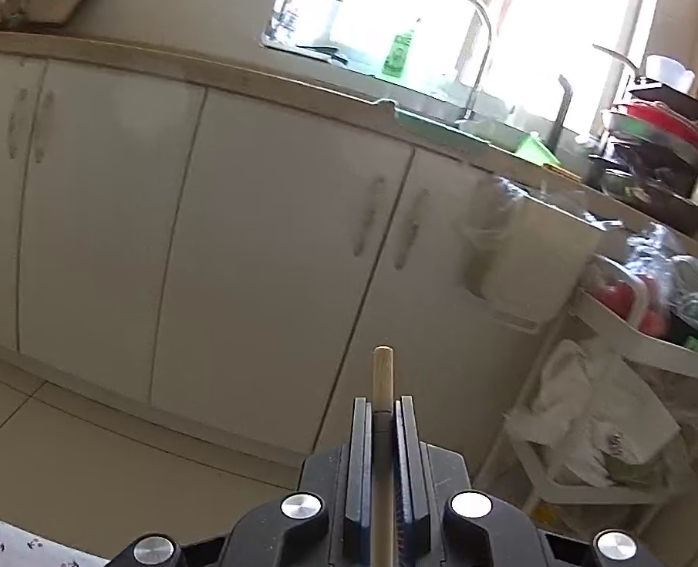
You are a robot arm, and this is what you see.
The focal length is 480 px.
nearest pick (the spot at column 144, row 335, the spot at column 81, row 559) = The spot at column 81, row 559
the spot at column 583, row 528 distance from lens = 774 mm
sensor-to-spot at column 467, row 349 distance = 871 mm
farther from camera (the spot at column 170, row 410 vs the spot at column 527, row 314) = The spot at column 170, row 410
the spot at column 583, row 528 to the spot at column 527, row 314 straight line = 475 mm
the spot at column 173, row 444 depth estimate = 974 mm
